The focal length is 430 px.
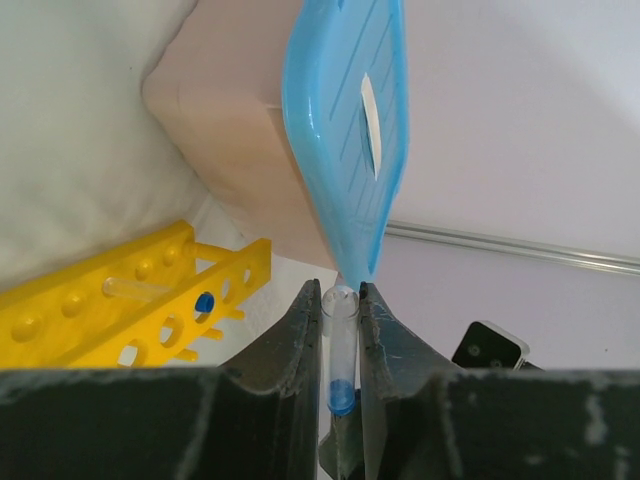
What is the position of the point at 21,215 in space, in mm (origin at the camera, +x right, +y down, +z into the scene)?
(-174, -14, 260)

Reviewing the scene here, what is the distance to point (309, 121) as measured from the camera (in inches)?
10.05

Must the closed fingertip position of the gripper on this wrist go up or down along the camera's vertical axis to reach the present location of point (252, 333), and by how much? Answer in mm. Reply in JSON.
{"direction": "down", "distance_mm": 107}

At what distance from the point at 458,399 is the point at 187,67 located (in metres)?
0.331

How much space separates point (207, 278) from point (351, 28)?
0.203 m

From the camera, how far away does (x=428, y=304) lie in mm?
918

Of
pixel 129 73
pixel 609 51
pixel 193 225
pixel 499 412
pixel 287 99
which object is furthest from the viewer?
pixel 609 51

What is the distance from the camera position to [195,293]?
282 mm

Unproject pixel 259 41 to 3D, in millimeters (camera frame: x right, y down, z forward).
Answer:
(-41, -137, 298)

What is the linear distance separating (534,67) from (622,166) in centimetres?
24.8

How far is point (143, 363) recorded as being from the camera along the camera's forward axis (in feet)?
0.806

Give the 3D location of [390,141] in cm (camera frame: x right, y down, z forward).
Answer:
(8.1, -11.3, 48.8)

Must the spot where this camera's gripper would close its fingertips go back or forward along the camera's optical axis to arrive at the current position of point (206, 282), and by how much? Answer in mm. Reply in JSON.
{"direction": "forward", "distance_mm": 143}

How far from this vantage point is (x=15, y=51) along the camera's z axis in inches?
9.54

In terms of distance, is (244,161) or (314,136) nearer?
(314,136)

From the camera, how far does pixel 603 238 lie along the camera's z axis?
82.5 cm

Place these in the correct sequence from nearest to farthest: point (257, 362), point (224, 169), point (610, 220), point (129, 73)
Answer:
1. point (257, 362)
2. point (129, 73)
3. point (224, 169)
4. point (610, 220)

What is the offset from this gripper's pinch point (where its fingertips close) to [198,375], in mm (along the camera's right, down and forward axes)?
(-17, -7, -115)

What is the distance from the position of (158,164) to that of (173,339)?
15.7cm

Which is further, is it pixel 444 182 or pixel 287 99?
pixel 444 182

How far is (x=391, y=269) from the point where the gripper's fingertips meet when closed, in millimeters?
844

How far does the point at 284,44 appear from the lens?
28.6 cm

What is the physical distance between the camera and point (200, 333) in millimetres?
294

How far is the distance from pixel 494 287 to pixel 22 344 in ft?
2.796

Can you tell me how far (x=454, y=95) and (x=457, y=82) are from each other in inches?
0.93

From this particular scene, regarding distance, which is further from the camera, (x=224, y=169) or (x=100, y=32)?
(x=224, y=169)

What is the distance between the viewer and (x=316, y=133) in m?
0.262
